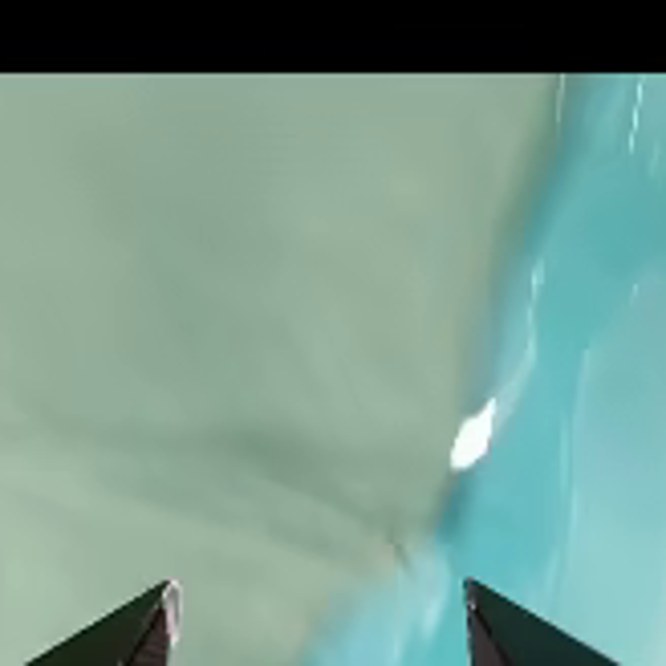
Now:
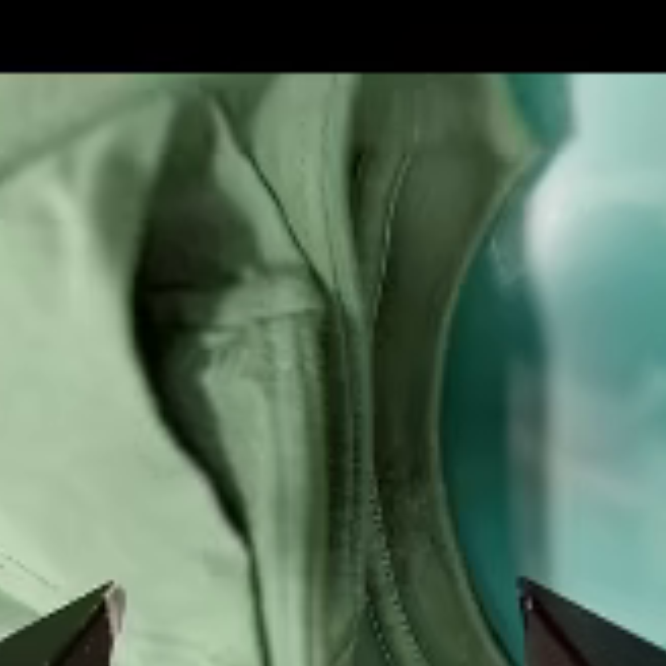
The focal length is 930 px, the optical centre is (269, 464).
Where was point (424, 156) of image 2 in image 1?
out of view
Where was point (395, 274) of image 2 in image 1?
out of view
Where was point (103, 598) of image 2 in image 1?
on the gripper
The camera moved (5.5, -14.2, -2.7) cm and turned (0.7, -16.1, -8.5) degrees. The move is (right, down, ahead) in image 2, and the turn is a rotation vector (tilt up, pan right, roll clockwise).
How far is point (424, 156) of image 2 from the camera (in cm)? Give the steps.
In image 1: out of view, so can't triangulate
Depth: about 19.8 cm
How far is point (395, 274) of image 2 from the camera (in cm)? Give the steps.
In image 1: out of view, so can't triangulate
Depth: about 20.9 cm
